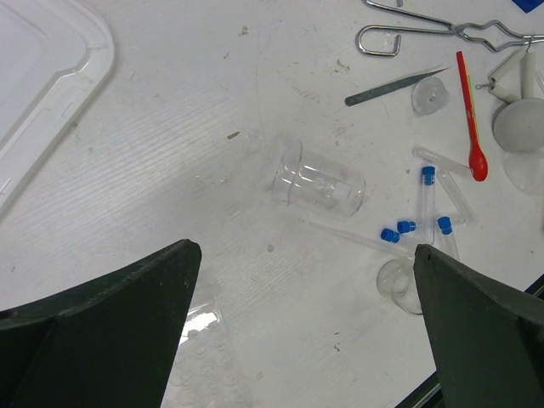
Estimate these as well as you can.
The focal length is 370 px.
Picture-wise, does getting the small vial @ [445, 224] to the white lid @ [35, 42] require moving it down or up? up
right or left: where does the small vial @ [445, 224] have to go to get to the white lid @ [35, 42]? left
Does a 90mm forward stroke of the gripper carry the fingertips past the white lid @ [35, 42]? no
